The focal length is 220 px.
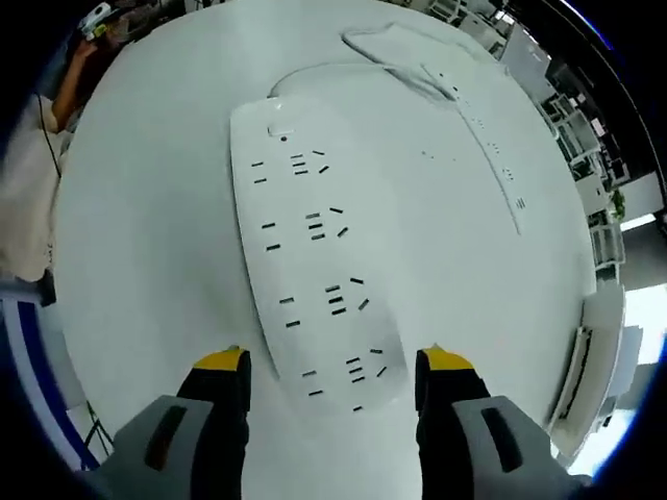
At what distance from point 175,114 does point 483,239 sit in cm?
34.1

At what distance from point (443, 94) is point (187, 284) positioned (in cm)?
37.3

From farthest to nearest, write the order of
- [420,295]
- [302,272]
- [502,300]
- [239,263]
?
[502,300] → [420,295] → [239,263] → [302,272]

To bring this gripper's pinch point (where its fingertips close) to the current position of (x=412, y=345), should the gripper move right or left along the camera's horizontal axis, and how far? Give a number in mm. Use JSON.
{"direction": "right", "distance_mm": 51}

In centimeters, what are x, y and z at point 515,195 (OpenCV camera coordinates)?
(25.1, -8.0, 21.7)

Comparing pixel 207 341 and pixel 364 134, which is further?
pixel 364 134

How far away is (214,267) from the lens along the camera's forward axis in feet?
0.45

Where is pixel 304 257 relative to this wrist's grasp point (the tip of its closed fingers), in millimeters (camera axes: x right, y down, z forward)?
(-27, -53, -5)

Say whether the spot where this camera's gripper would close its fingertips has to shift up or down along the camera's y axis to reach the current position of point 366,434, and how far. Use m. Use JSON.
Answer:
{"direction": "down", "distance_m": 0.096}

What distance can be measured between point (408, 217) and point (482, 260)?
0.10m

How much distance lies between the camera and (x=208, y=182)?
144mm

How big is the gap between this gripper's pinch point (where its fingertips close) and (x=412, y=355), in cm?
6.3

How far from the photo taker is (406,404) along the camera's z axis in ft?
0.48

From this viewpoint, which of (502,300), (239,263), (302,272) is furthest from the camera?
(502,300)

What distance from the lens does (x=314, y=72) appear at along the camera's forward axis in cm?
18.4

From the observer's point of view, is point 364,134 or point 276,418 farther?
point 364,134

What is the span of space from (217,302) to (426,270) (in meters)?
0.16

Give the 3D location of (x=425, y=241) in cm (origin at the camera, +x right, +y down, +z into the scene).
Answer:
(7.7, -1.0, 17.1)

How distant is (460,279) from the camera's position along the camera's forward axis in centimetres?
17.3

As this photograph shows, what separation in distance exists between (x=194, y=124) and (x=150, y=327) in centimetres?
18.0

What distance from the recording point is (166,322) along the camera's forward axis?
0.12 metres

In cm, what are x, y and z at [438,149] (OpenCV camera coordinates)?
(11.1, -11.0, 19.5)

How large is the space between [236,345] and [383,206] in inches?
5.91

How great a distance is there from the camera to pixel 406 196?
0.17 metres

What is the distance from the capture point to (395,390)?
118mm

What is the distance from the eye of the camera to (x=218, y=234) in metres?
0.14
